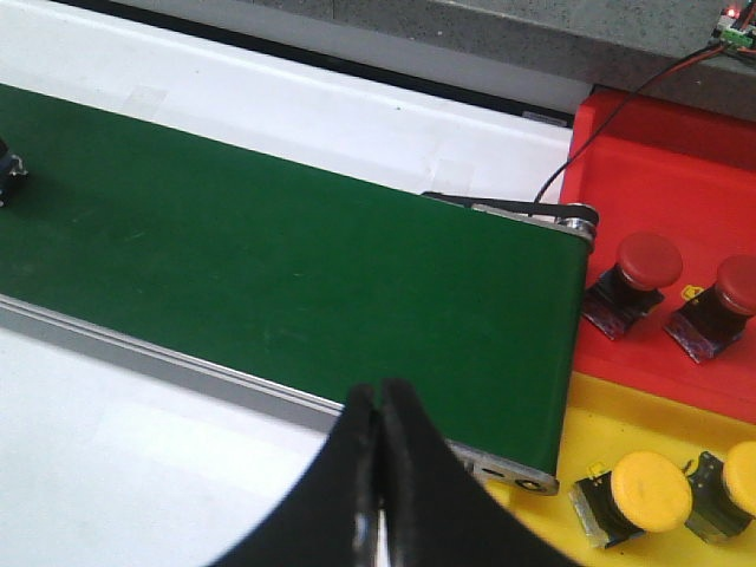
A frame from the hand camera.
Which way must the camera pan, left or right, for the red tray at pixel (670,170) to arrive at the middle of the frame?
right
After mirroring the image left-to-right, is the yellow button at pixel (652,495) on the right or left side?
left
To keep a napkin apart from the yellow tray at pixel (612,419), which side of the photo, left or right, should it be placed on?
left
